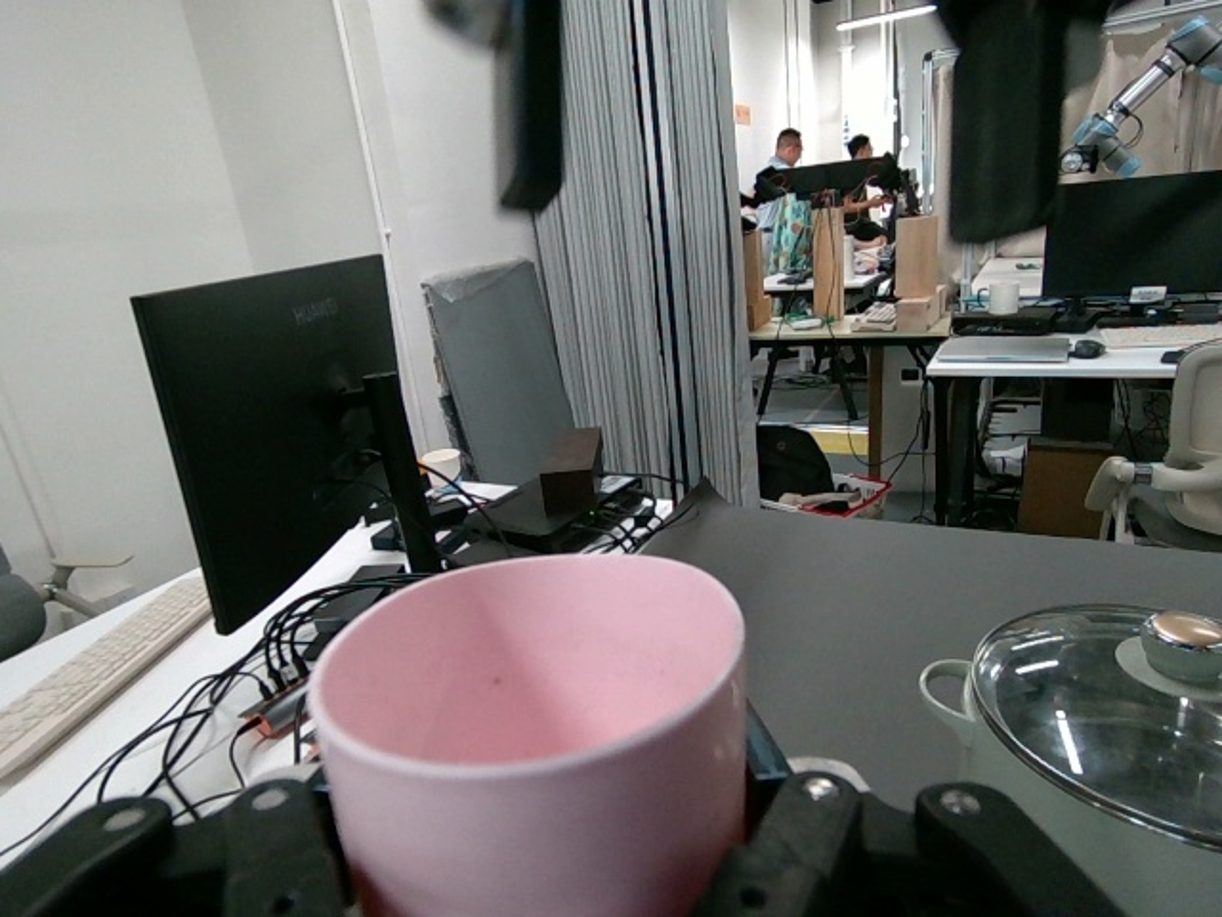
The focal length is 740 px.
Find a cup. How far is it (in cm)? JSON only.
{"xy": [531, 721], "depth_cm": 15.0}
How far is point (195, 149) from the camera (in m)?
2.257
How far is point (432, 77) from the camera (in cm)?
212.5
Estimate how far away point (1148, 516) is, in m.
1.685
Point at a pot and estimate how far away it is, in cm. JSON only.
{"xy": [1089, 711], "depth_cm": 46.3}
